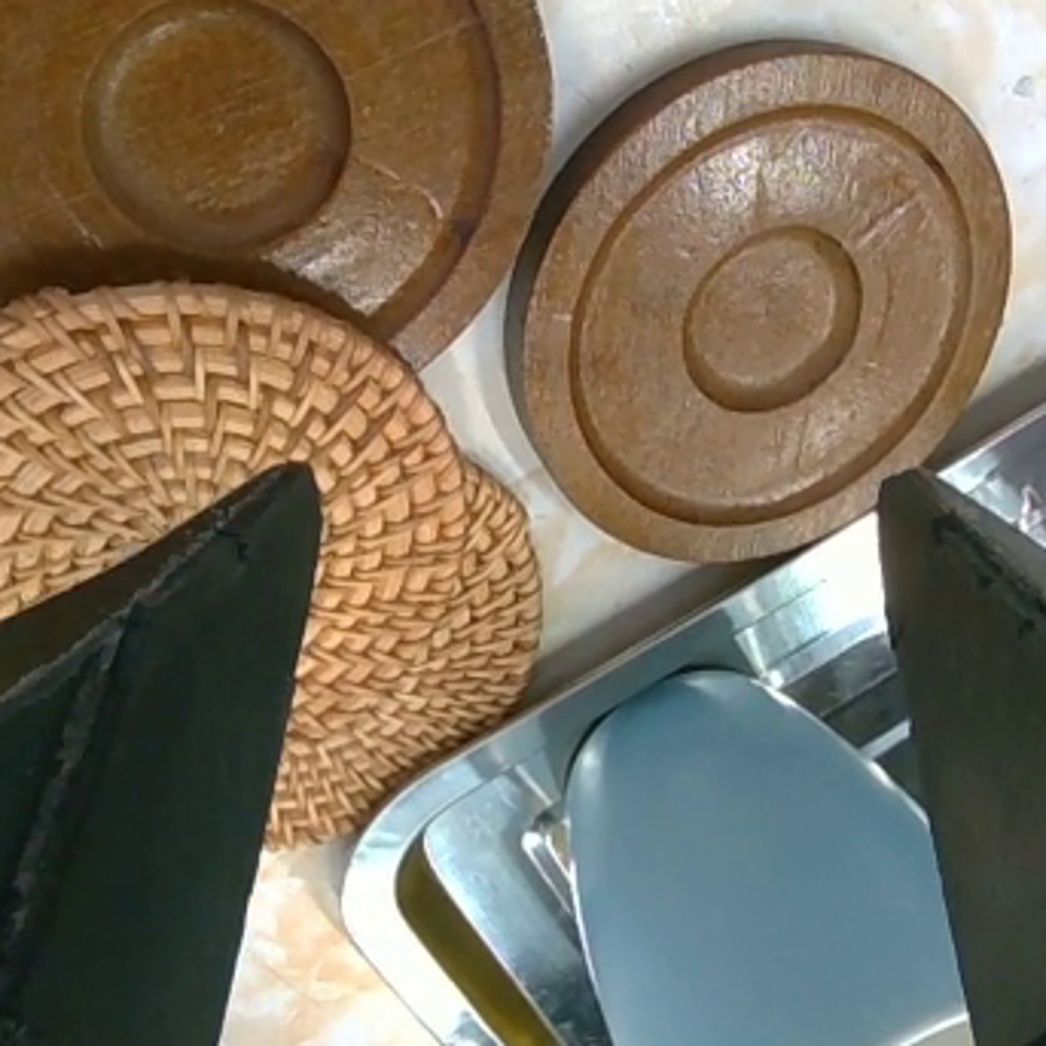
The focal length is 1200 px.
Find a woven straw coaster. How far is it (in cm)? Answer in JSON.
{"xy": [71, 425], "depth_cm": 18.8}
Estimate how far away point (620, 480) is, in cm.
24.0
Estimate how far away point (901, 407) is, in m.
0.261
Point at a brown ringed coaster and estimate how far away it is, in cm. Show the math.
Location: (763, 279)
Opposite edges: (564, 490), (952, 102)
Span in pixels = √((952 - 564)² + (490 - 102)²) = 549 px
Physical span ≈ 10.7 cm
Depth = focal length · physical span / span in pixels = 1200 · 10.7 / 549 = 23.4 cm
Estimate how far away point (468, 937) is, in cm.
28.8
